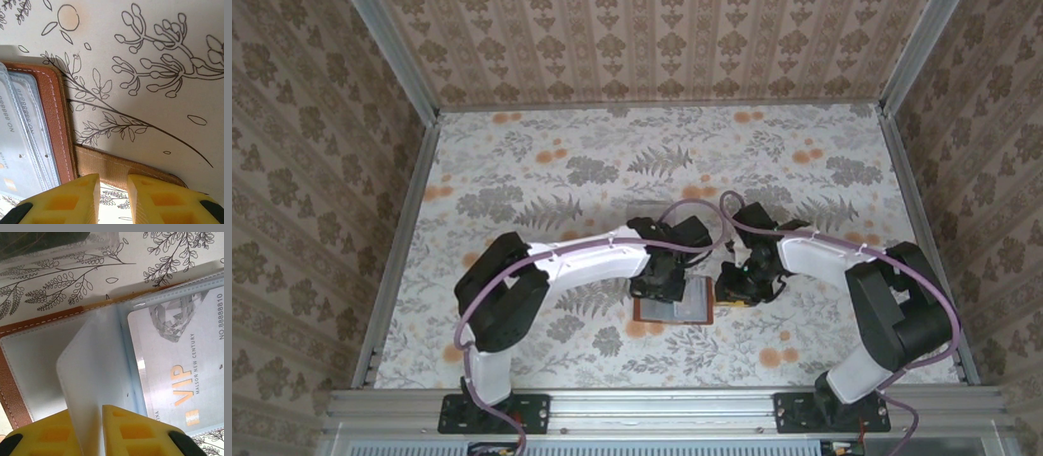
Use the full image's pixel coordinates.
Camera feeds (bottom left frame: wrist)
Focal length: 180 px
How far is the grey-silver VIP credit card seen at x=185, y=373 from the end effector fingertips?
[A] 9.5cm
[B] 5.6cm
B
